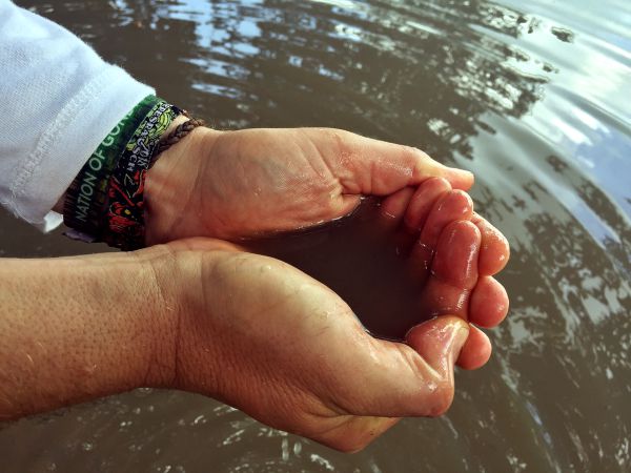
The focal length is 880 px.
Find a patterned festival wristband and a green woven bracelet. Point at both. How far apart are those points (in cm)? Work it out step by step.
Patterned festival wristband: at (133, 181), depth ≈ 35.4 cm
Green woven bracelet: at (100, 175), depth ≈ 35.0 cm
Offset across the image ≈ 1.3 cm
Depth offset = 35.4 − 35.0 = 0.4 cm
Total distance = √(offset across the image² + depth offset²) = √(1.3² + 0.4²) = 1.4 cm
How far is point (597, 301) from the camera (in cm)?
38.9
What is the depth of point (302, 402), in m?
0.29
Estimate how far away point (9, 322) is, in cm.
28.7
